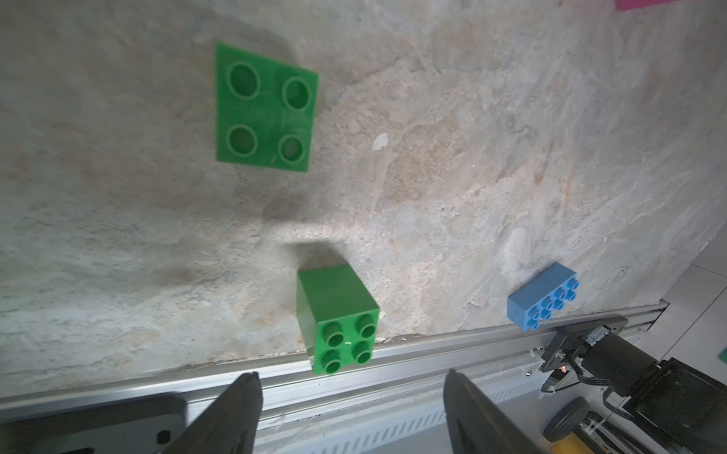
Estimate how far from the lens the spot at pixel (185, 340) is. I need it in inches. Digits only.
=> 5.0
How far does the spot at pixel (538, 145) lie from the point of view of this shot? I need it in inches. Digits only.
=> 6.5
Tell me the distance from the viewpoint to the spot at pixel (408, 159). I need it in inches. Digits only.
=> 5.2
Could you check if the spot at pixel (405, 63) is closer to the camera than 3 inches? True or false?
=> False.
Compare the depth of the spot at pixel (232, 22) and the spot at pixel (585, 351); which is closer to the camera?
=> spot at pixel (232, 22)
I'd like the distance from the camera to the spot at pixel (524, 204). I need it in inches. Digits only.
=> 7.4
How far would I have to move to get from the spot at pixel (232, 22) to the spot at pixel (405, 63) in a straight line? I need it in inches. Digits only.
=> 2.7
How much is the distance from the spot at pixel (585, 351) to the spot at pixel (538, 145)? I need it in inches. Digits only.
=> 13.5
